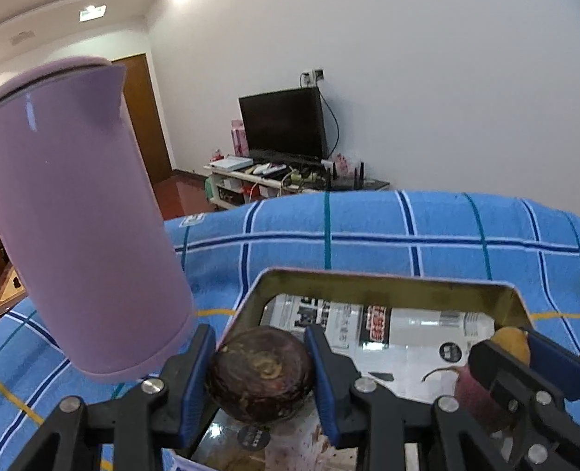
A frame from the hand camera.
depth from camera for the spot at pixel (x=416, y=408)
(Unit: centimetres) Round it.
7

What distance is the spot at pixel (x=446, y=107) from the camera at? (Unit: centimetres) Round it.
109

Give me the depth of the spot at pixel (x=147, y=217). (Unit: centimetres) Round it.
18

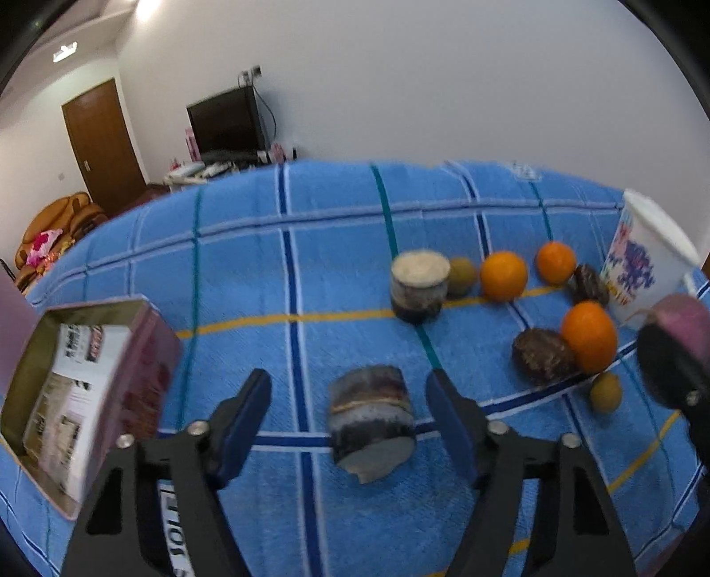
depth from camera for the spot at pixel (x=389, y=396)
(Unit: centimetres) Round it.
11

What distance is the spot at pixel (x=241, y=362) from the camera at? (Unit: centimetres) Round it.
16

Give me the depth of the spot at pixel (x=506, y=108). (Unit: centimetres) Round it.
69

